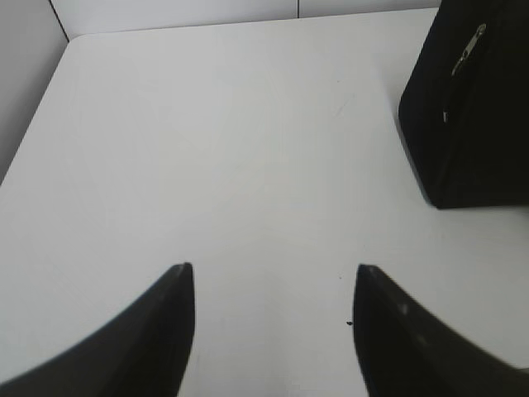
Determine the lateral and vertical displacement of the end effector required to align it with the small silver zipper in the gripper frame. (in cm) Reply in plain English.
Along its own axes, the gripper should go toward the small silver zipper by 14.6 cm to the right and 7.6 cm up.
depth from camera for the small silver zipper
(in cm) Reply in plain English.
The small silver zipper is at a depth of 28.3 cm.
